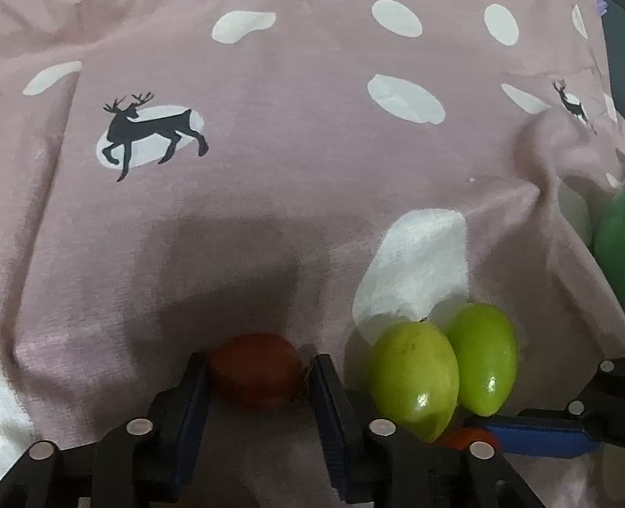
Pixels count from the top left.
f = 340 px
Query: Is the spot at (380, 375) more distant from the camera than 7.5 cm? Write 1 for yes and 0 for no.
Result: 1
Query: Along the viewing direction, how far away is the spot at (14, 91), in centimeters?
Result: 20.6 cm.
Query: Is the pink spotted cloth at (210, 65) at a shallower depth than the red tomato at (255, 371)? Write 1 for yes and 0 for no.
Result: 0
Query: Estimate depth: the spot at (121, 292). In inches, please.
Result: 4.2 in.
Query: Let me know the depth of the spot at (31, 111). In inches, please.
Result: 7.4 in.
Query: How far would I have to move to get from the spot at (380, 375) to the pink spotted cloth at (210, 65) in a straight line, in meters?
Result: 0.261 m.
